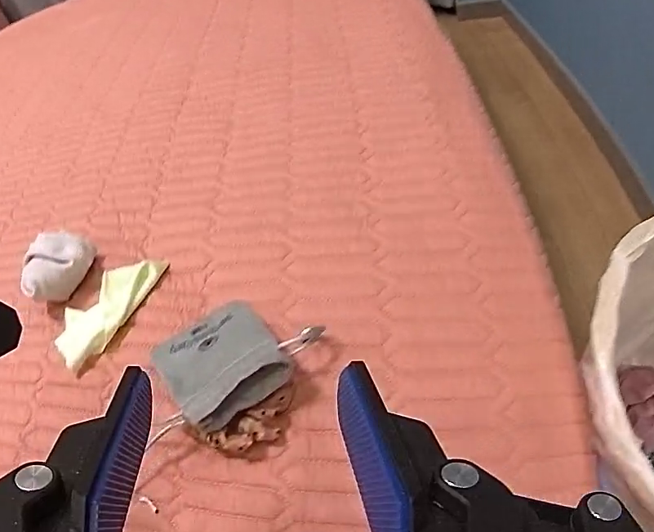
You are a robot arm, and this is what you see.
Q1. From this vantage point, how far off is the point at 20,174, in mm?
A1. 529 millimetres

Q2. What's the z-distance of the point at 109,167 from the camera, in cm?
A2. 48.2 centimetres

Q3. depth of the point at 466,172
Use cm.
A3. 38.3 centimetres

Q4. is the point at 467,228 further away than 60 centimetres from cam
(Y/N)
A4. N

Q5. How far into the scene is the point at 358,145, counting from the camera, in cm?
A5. 42.0 centimetres

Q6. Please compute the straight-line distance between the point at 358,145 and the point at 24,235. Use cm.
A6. 33.8 centimetres

